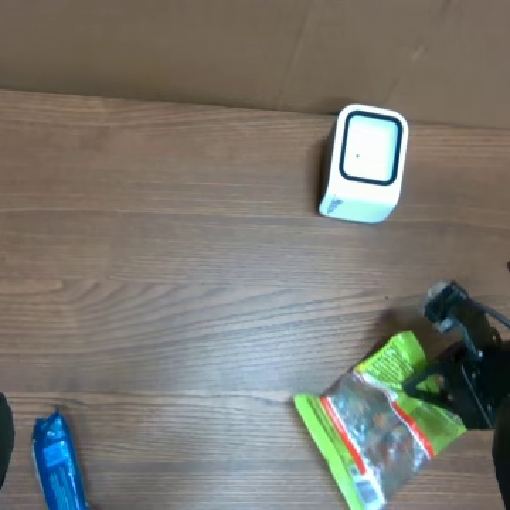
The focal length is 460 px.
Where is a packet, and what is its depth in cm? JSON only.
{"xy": [380, 432], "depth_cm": 51.1}
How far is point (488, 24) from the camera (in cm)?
51.1
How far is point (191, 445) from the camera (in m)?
0.490
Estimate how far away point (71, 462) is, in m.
0.434
